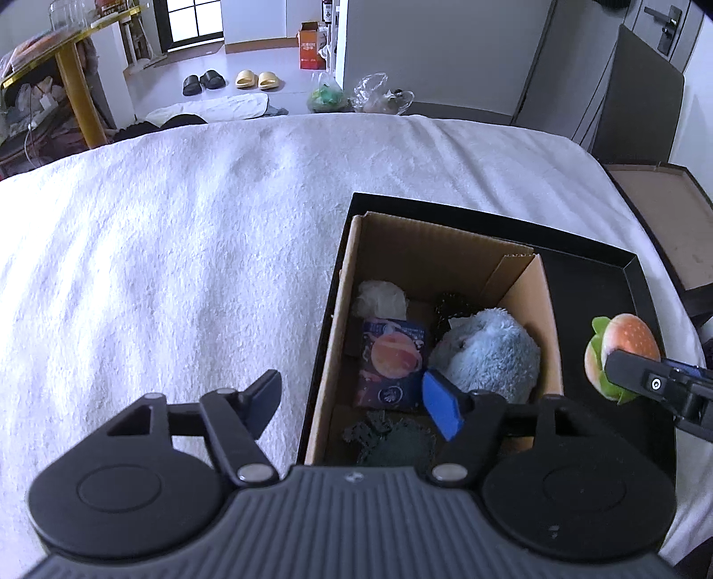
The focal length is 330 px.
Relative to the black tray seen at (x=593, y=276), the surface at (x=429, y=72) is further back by 81 cm.
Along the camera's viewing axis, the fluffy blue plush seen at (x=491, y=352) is 18 cm out.
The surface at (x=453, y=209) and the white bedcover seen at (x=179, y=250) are 30 cm apart.
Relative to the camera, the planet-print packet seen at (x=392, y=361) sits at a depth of 23 cm.
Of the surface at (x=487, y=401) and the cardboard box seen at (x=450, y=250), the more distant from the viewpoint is the cardboard box seen at (x=450, y=250).
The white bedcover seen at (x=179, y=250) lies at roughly 33 cm from the camera.
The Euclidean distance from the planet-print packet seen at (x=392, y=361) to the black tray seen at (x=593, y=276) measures 30 cm.
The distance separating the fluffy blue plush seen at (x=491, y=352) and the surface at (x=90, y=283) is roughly 41 cm.
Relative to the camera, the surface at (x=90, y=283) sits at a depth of 30 cm.
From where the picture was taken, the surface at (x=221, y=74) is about 153 cm away.
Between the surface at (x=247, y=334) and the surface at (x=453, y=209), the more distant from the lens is the surface at (x=453, y=209).
